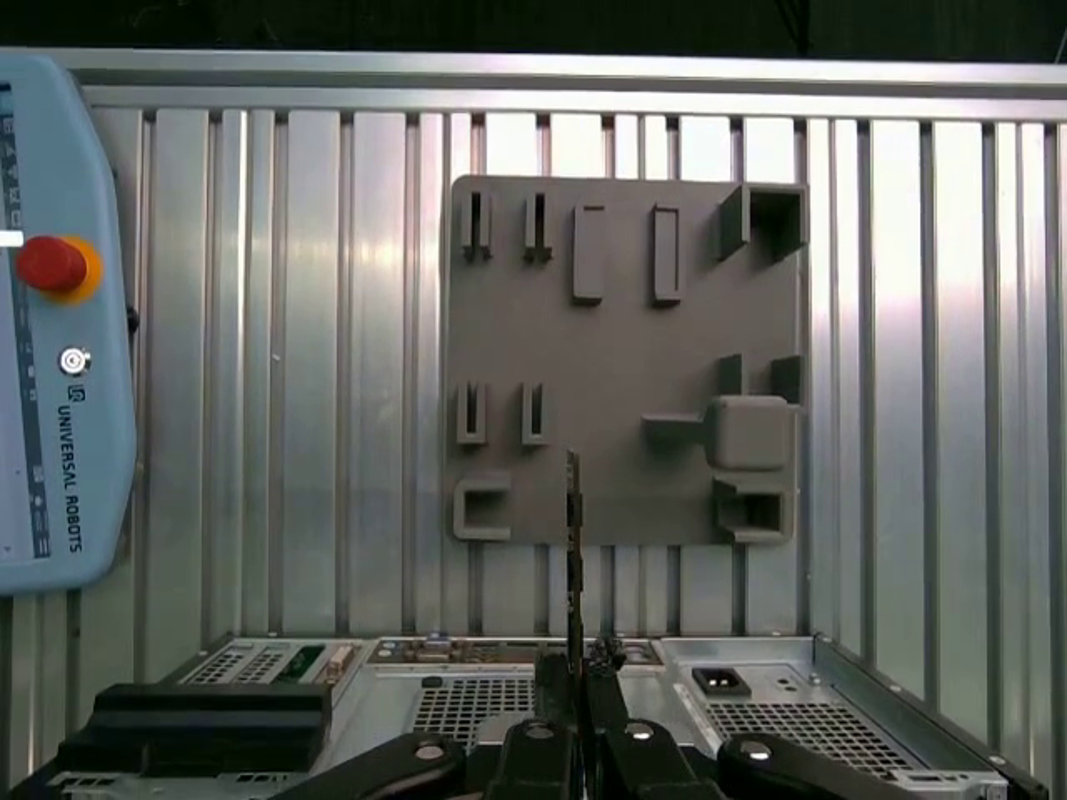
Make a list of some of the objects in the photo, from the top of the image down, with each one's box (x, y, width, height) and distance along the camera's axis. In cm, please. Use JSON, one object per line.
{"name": "gray plastic fixture board", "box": [445, 177, 364, 368], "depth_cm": 39.1}
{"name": "black plastic part", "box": [815, 637, 235, 163], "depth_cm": 29.4}
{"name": "black plastic part", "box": [692, 668, 60, 30], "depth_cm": 36.0}
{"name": "black plastic part", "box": [55, 685, 277, 92], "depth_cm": 24.4}
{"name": "black plastic part", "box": [483, 720, 97, 80], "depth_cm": 10.0}

